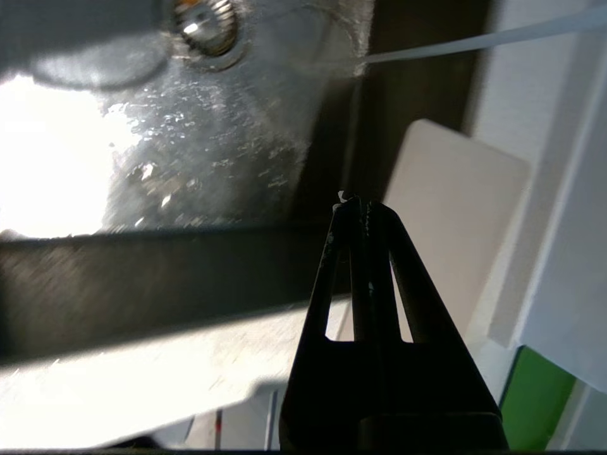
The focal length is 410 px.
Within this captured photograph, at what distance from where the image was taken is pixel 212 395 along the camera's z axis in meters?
0.409

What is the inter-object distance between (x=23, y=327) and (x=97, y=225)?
177mm

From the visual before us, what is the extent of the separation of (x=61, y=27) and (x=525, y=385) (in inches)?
35.99

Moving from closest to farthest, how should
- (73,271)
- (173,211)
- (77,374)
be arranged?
(77,374) → (73,271) → (173,211)

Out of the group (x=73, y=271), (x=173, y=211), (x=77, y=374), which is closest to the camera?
(x=77, y=374)

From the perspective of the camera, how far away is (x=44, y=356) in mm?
327

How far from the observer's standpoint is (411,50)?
52.3 cm

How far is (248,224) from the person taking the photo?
2.029ft

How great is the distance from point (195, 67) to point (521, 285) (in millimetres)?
552

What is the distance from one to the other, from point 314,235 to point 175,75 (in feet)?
0.937

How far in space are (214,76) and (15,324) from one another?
0.359 meters

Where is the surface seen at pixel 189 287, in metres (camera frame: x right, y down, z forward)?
(-0.123, 0.065, 0.448)

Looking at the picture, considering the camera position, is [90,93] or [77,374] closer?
[77,374]

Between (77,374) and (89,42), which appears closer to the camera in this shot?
(77,374)

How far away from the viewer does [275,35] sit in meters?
0.571

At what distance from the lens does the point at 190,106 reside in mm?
538

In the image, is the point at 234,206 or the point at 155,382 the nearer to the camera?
the point at 155,382

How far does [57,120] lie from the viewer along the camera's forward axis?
46.7cm

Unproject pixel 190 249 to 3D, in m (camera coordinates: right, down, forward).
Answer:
(-0.146, 0.028, 0.536)

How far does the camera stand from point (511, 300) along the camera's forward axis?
614mm

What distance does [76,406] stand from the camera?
0.341 meters

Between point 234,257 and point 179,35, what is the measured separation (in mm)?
280

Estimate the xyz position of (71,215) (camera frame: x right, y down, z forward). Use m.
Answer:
(-0.273, -0.013, 0.497)
